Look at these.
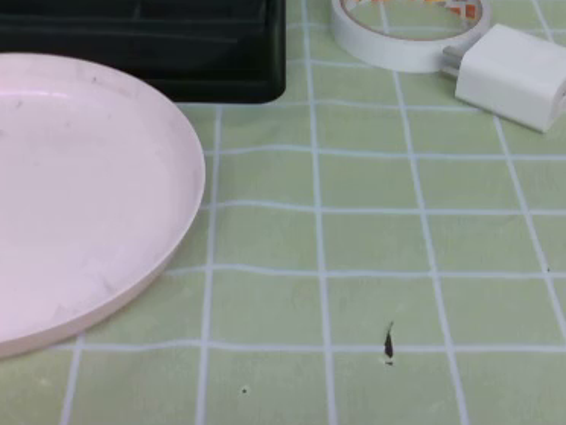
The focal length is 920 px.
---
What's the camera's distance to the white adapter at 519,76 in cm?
45.5 cm
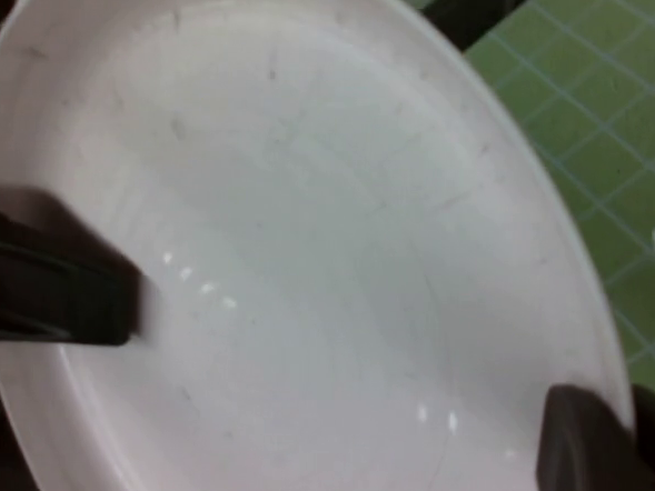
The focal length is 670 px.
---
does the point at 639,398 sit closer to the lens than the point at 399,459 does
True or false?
True
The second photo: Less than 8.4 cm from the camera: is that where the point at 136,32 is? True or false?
False
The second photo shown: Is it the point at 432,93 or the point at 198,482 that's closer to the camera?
The point at 432,93
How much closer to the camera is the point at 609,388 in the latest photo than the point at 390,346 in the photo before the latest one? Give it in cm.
25.4 cm
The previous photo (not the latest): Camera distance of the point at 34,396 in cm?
33.7 cm
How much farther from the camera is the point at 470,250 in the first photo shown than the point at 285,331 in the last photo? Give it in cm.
23.7 cm
